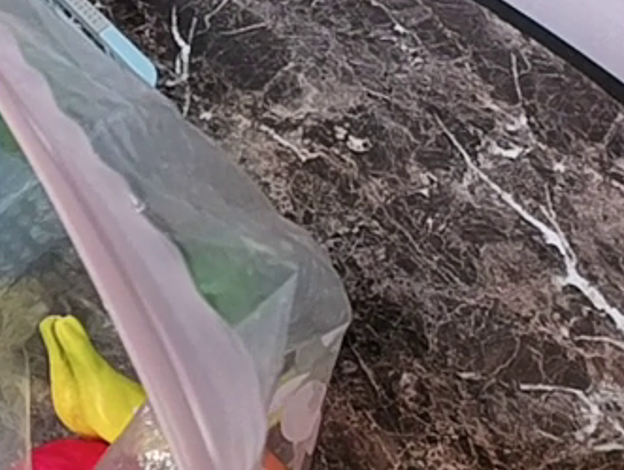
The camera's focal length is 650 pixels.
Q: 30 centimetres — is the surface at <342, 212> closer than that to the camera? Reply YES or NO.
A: NO
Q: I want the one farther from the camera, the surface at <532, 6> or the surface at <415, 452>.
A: the surface at <532, 6>
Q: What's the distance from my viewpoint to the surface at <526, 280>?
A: 39.9 centimetres
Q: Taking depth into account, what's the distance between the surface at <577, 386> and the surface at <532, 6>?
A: 30.1 centimetres
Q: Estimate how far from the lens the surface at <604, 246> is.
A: 40.7 centimetres
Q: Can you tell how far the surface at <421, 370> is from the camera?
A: 37.8 centimetres
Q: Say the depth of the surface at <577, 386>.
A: 37.2 centimetres
